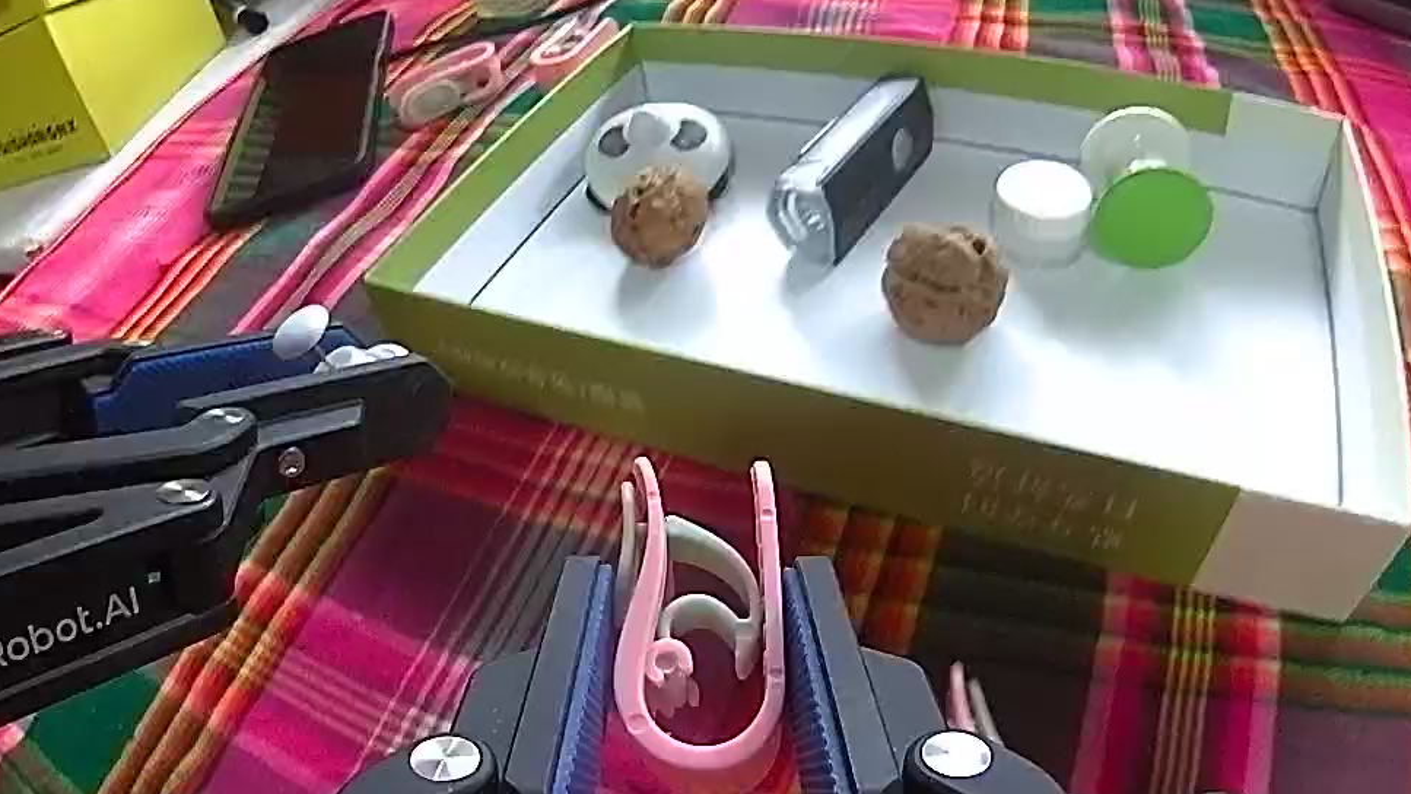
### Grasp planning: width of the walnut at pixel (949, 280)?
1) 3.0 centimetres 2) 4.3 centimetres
1

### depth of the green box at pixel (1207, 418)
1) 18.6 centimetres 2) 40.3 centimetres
1

